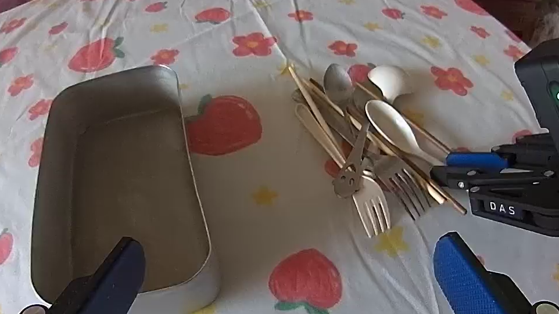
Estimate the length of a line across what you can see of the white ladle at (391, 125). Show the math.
Actual span: about 7.4 cm
Edges: (369, 100), (421, 159)
Apparent span = sqrt((421 - 369)^2 + (159 - 100)^2) = 79 px
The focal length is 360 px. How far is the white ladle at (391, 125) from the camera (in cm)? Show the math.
Distance = focal length * actual span / apparent span = 360 * 7.4 / 79 = 33.7 cm
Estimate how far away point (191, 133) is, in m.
0.32
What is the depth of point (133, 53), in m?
0.41
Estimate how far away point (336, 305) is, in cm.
22.1
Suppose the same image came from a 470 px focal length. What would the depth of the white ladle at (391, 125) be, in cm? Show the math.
Distance = focal length * actual span / apparent span = 470 * 7.4 / 79 = 44.0 cm
